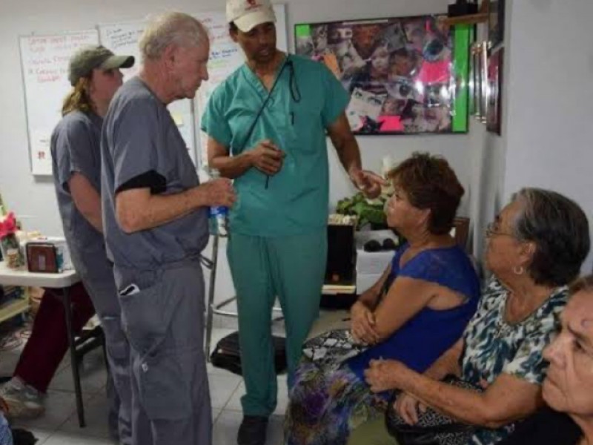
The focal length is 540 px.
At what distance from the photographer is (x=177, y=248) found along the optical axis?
154 centimetres

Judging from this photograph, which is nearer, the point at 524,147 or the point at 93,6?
the point at 524,147

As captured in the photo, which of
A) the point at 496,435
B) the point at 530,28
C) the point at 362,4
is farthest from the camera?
the point at 362,4

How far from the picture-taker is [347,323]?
7.20 feet

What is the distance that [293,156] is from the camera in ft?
6.74

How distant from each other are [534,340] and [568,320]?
10.8 inches

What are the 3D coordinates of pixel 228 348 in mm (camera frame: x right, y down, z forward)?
(-358, 668, 2854)

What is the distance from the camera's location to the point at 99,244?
2.02m

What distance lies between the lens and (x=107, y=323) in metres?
2.01

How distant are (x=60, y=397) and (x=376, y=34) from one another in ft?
8.05

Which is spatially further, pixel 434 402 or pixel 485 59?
pixel 485 59

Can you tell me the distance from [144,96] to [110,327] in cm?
96

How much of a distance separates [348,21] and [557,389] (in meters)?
2.45

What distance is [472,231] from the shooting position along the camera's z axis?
2.69 metres

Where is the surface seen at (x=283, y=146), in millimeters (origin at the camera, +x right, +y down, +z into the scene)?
(-49, -289, 2055)

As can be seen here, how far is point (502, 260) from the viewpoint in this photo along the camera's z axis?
1288 mm

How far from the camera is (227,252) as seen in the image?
2.19 m

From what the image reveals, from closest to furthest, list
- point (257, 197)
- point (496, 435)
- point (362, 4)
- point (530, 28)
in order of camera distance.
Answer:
point (496, 435), point (530, 28), point (257, 197), point (362, 4)

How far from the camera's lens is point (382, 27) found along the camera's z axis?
113 inches

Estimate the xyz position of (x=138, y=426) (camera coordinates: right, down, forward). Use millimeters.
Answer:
(-518, 665, 1767)

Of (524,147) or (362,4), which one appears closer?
(524,147)

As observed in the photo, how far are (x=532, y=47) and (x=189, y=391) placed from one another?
1402 millimetres

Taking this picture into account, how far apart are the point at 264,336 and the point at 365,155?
1346mm
